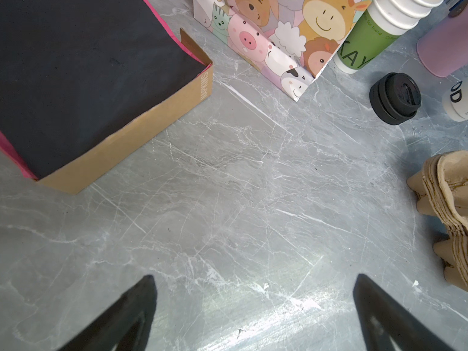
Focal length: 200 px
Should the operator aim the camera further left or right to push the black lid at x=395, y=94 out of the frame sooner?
Left.

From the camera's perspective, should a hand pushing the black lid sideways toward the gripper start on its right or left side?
Right.

